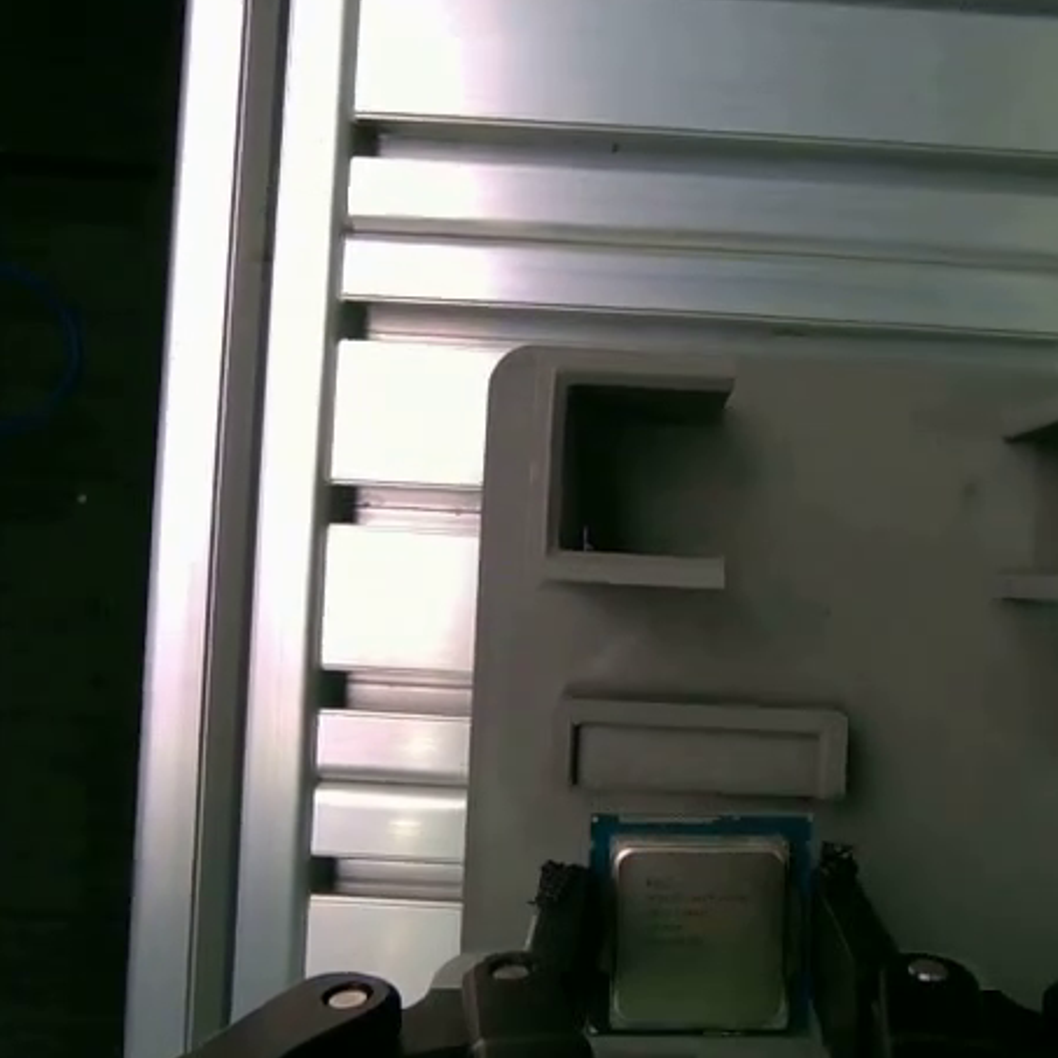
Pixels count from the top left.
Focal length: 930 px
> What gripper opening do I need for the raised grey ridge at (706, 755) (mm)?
18 mm
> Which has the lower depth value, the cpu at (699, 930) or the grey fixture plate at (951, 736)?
the cpu
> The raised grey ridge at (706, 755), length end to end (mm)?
54 mm
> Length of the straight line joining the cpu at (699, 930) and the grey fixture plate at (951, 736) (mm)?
74 mm
